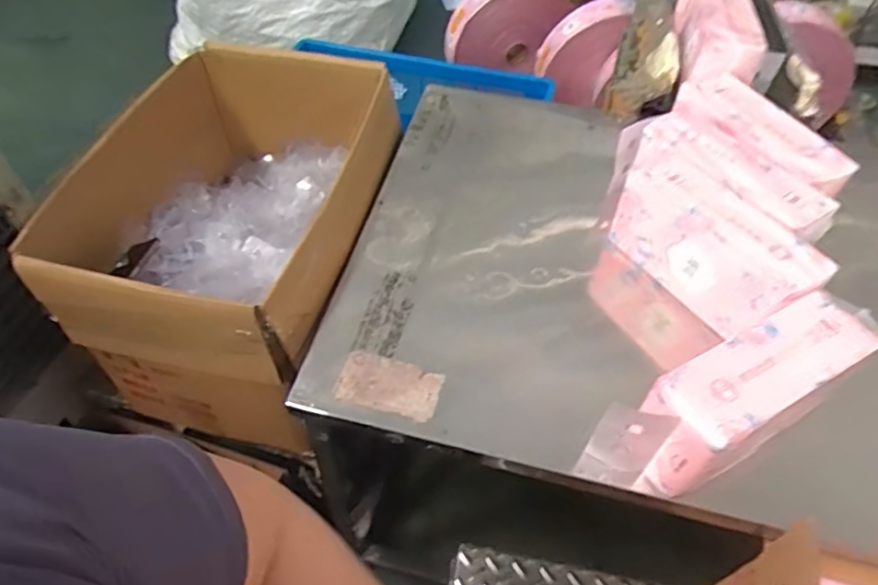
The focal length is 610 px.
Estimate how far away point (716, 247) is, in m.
0.763
